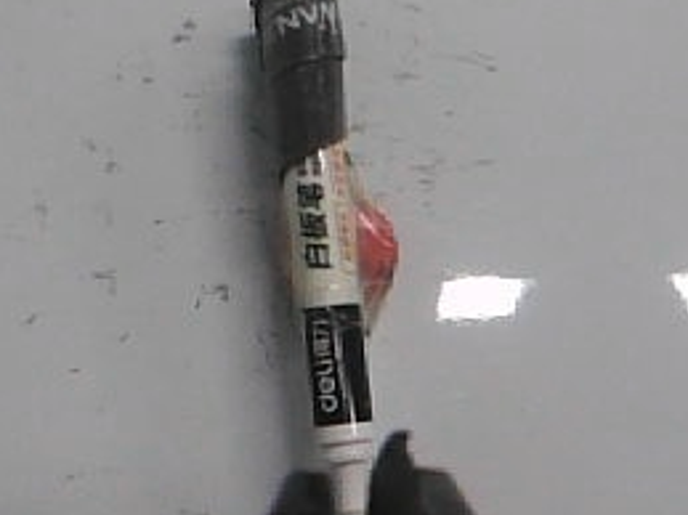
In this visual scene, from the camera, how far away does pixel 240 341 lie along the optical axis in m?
0.338

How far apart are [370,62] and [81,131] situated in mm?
78

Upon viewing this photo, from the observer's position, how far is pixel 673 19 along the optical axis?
34.5 cm

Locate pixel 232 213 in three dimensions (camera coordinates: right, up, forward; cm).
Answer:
(-2.9, 1.1, 34.0)

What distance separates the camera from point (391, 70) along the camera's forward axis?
13.60 inches

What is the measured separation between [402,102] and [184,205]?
64mm

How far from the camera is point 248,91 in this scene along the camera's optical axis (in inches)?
13.53

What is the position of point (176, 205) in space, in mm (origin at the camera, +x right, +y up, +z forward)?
(-44, 14, 341)

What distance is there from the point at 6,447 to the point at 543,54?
173mm

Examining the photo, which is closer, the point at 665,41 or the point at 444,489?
the point at 444,489

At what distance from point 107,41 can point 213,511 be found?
0.126m

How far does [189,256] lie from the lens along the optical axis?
0.340 m

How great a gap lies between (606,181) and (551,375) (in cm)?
5.3

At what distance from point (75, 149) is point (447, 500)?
25.4cm

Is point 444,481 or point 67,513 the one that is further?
point 67,513

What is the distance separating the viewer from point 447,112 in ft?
1.129

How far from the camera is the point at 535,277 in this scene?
34.0cm

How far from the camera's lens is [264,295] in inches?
13.32

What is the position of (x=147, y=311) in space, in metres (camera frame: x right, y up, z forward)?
(-0.051, -0.014, 0.339)

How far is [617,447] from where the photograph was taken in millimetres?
335
